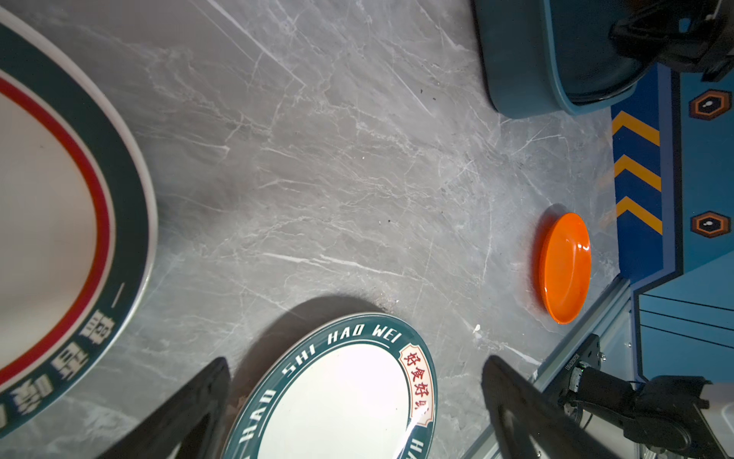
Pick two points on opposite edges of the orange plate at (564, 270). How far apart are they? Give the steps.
True span ≈ 15.0 cm
Edges: (561, 323), (568, 213)
Span in pixels = √((568 - 561)² + (323 - 213)²) = 110 px
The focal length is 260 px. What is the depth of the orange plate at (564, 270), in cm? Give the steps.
Distance = focal length · true span / span in pixels = 260 · 15.0 / 110 = 35.5 cm
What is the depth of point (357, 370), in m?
0.214
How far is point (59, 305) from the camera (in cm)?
12.3
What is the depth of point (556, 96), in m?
0.228
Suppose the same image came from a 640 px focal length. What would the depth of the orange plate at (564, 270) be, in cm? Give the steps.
Distance = focal length · true span / span in pixels = 640 · 15.0 / 110 = 87.3 cm
